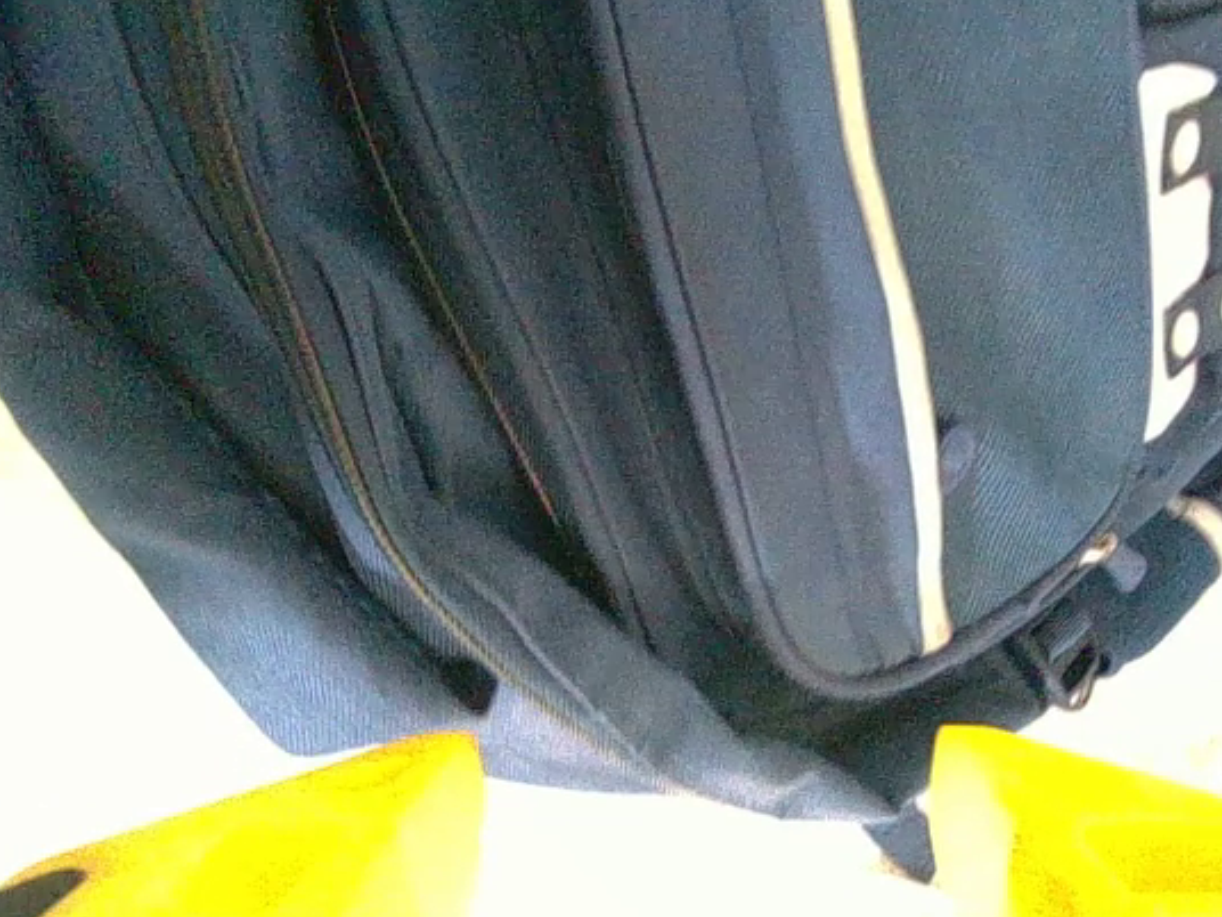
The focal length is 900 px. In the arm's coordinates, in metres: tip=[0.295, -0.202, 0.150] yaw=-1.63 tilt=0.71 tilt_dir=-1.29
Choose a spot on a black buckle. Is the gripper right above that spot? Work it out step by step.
Black buckle: pixel (1061, 653)
Going straight down, the gripper lands at: (480, 619)
Gap right in the image ≈ 0.205 m
Gap up in the image ≈ -0.076 m
Image right, in the arm's axes = (cos(yaw), sin(yaw)) = (cos(-1.63), sin(-1.63)) = (-0.059, -0.998)
Image up, in the arm's axes = (-sin(yaw), cos(yaw)) = (0.998, -0.059)
Move = gap right * image right + gap up * image up = 0.205 * (-0.059, -0.998) + (-0.076) * (0.998, -0.059) = (-0.088, -0.200) m
New position = tip + move = (0.295, -0.202) + (-0.088, -0.200) = (0.207, -0.402) m
Distance to move = sqrt((-0.088)^2 + (-0.200)^2) = 0.219 m
Lined up (within 0.02 m)? 0.219 >= 0.02, so no
